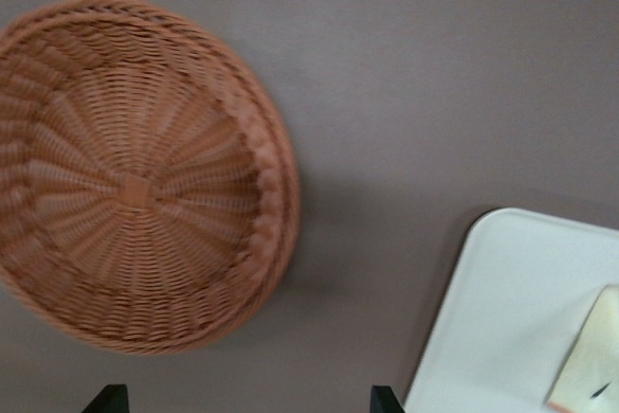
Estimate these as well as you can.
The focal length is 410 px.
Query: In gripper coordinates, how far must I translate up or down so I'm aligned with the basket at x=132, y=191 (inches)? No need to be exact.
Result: up: 3 inches
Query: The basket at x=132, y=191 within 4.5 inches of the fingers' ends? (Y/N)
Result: N
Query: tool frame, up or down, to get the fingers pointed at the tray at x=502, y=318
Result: down
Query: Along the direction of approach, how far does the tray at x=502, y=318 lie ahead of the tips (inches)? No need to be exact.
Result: approximately 9 inches
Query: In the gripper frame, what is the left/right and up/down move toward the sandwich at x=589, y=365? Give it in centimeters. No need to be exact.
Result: right: 33 centimeters; down: 10 centimeters
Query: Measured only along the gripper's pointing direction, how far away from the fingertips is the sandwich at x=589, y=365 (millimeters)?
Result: approximately 244 millimeters
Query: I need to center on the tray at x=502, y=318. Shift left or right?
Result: right
